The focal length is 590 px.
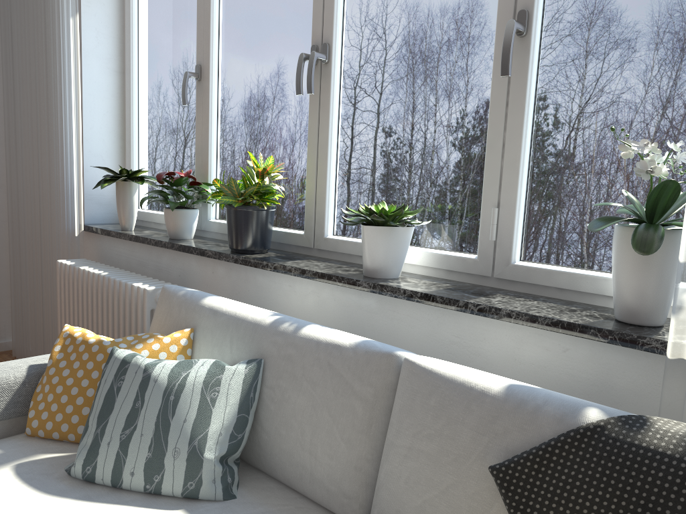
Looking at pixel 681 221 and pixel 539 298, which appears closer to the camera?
pixel 681 221

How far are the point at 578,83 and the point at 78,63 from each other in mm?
2385

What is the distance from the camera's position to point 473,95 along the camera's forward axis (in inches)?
70.7

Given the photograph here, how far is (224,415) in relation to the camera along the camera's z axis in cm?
146

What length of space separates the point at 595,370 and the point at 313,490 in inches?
28.0

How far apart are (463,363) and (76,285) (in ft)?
6.36

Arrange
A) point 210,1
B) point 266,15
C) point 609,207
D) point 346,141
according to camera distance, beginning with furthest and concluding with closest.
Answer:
point 210,1, point 266,15, point 346,141, point 609,207

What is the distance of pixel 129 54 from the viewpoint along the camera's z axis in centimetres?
310

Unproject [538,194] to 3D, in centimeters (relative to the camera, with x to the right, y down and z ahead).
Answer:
(55, -21, 168)

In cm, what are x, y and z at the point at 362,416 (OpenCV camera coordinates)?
(5, 34, 136)

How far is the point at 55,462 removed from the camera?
154 cm

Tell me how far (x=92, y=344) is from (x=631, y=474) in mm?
1444

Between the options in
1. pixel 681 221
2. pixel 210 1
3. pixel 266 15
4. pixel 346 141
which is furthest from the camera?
pixel 210 1

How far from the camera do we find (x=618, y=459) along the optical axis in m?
0.98

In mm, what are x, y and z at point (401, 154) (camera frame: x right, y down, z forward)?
(197, -380, 1996)

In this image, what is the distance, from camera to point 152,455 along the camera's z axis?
4.65 ft

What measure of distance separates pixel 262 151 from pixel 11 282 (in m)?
2.22

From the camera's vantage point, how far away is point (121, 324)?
8.04ft

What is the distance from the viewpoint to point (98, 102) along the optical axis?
310cm

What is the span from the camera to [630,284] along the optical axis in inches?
52.3

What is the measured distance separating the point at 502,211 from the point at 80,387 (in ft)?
4.30

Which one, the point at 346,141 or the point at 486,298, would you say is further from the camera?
the point at 346,141

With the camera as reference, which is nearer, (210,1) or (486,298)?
(486,298)
